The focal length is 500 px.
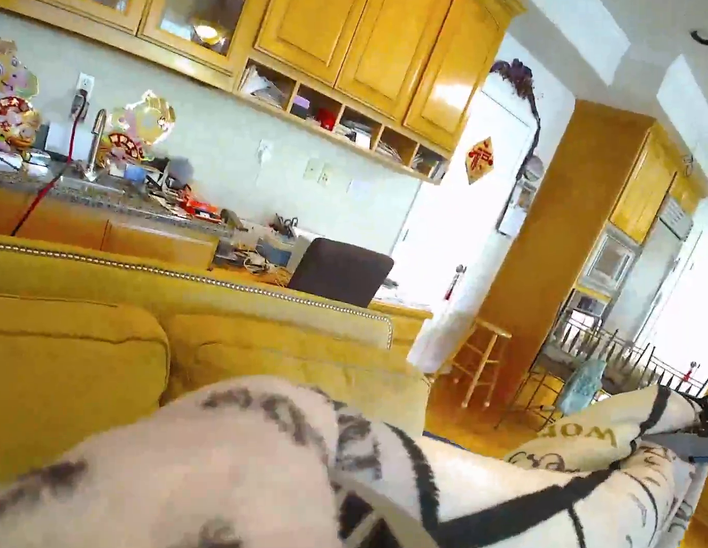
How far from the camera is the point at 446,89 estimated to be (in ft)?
8.775

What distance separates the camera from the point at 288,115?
219.2cm

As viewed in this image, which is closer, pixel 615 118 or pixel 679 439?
pixel 679 439

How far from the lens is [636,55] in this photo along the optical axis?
3.128 metres

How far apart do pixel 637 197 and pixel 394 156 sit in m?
2.137

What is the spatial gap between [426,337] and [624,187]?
1.736 metres

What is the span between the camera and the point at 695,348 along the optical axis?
457.2cm

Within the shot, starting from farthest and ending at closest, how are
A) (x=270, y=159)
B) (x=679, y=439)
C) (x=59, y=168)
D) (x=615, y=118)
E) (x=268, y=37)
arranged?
(x=615, y=118), (x=270, y=159), (x=268, y=37), (x=59, y=168), (x=679, y=439)

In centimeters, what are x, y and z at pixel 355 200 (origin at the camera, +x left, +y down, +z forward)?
(-2.0, -43.2, 298.2)

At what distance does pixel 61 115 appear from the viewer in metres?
1.894

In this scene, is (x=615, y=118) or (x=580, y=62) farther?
(x=615, y=118)

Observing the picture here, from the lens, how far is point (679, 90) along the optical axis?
125.25 inches

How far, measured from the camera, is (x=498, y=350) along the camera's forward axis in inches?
155.00

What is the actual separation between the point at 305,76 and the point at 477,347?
100.00 inches

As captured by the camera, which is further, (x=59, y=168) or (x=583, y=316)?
(x=583, y=316)

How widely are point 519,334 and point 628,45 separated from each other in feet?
6.835

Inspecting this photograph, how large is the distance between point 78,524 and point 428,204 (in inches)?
132.53

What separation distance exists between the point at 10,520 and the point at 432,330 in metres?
3.904

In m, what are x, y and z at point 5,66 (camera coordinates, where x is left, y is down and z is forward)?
(1.293, -0.819, 1.692)

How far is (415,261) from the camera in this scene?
3.488 m

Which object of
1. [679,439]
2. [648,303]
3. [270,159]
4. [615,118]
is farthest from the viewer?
[648,303]

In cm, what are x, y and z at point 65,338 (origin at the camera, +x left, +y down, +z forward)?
(38.5, 8.2, 61.7)

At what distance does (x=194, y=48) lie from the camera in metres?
1.864
